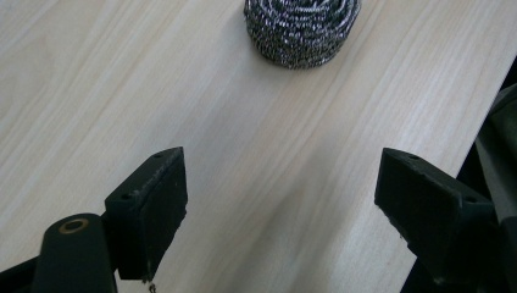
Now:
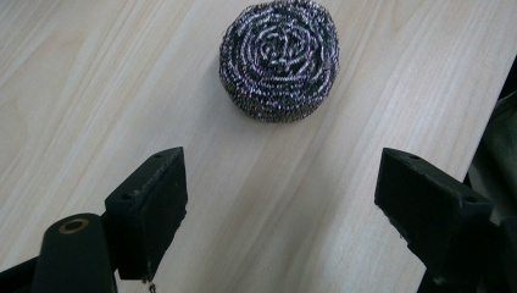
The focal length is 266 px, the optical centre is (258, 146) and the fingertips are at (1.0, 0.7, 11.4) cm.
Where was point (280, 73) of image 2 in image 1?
[304, 3]
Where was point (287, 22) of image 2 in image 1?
out of view
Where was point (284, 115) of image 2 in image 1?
[304, 54]
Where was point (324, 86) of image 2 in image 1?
[346, 21]
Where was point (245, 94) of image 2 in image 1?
[269, 26]
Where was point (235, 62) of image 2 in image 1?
out of view
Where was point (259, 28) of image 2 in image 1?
out of view
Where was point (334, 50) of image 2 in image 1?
out of view
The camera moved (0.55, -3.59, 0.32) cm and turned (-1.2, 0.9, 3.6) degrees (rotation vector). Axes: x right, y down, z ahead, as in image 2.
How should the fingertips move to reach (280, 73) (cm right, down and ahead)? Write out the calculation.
In image 1: (304, 3)
Lens distortion: small
Corrected for the turn = (304, 3) rotated by (1.2, -0.9, -3.6) degrees = (291, -6)
Parallax in y = -6 - 73 = -79 px
Pixels from centre = -6 - 146 = -152 px
Depth = (focal length × move down - pixels from centre × move ahead) / parallax = (266 × (-3.59) - (-152) × 0.32) / (-79) = (-954.94 - (-48.64)) / (-79) = -906.3 / (-79) = 11.5 cm
Right of the camera = (x - centre x) × depth / focal length = (280 - 258) × 11.5 / 266 = 1.0 cm
Down from the camera = (y - centre y) × depth / focal length = (73 - 146) × 11.5 / 266 = -3.2 cm
From the fingertips = (right, down, depth) - fingertips = (1.0, -3.2, 11.5) - (1.0, 0.7, 11.4) = (0.0, -3.9, 0.1) cm
Between the fingers? no
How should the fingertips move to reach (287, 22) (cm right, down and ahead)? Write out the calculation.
In image 1: out of view, so can't triangulate
Depth ≈ 12.0 cm
Right of the camera = (x - centre x) × depth / focal length = (287 - 258) × 12.0 / 266 = 1.3 cm
Down from the camera = (y - centre y) × depth / focal length = (22 - 146) × 12.0 / 266 = -5.6 cm
From the fingertips = (right, down, depth) - fingertips = (1.3, -5.6, 12.0) - (1.0, 0.7, 11.4) = (0.3, -6.3, 0.6) cm
Between the fingers? no
